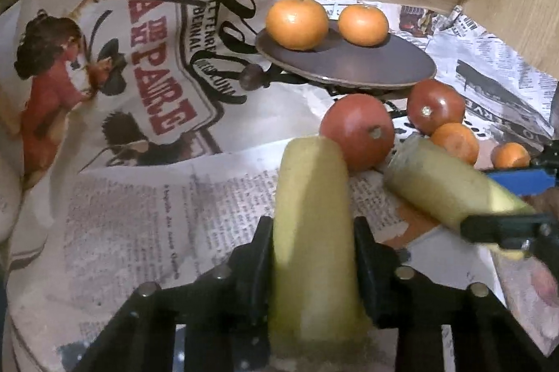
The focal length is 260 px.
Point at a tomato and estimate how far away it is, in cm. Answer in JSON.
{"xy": [356, 121], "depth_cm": 14.1}
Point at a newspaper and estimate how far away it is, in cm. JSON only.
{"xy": [149, 142], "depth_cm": 15.7}
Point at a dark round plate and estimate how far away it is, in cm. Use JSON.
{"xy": [396, 64], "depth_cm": 26.5}
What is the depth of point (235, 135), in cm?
17.3
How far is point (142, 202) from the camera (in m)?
0.120
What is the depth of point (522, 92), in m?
0.325
